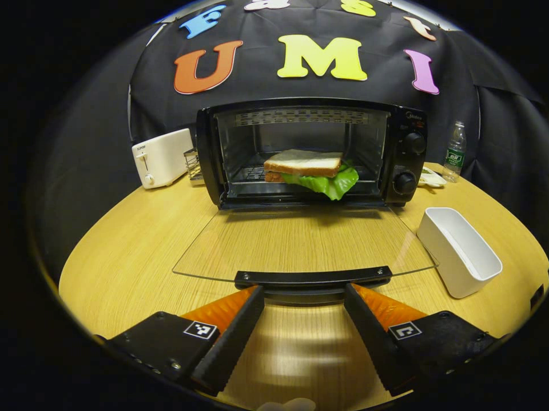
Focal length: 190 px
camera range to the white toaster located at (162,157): 39.2 centimetres
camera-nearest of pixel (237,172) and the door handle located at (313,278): The door handle located at (313,278)
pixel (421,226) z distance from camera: 18.0 centimetres
